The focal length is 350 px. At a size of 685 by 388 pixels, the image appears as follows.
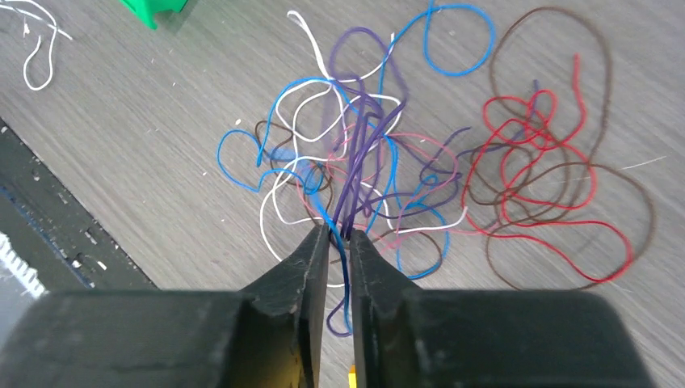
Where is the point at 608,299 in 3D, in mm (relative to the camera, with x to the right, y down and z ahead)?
(210, 83, 274)

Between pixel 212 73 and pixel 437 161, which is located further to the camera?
pixel 212 73

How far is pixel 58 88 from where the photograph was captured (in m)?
0.38

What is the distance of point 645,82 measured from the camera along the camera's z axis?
0.26 m

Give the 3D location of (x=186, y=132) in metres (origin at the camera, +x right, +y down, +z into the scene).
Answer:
(-0.158, -0.063, 0.347)

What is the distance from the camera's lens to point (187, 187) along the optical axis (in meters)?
0.35

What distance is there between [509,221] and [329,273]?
0.16 m

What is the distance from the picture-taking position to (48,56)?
379mm

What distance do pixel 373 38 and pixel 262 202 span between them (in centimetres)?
17.9

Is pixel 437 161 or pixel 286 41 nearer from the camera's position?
pixel 437 161

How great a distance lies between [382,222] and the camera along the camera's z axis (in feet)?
1.02

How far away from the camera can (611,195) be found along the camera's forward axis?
0.27m

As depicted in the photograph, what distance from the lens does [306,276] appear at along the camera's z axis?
91 millimetres

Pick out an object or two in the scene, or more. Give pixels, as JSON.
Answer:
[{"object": "purple cable", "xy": [353, 171]}]

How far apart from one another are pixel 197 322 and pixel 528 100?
307 mm

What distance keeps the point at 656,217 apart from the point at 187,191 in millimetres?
407

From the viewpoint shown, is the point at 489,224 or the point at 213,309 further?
the point at 489,224

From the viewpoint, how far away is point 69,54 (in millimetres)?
372
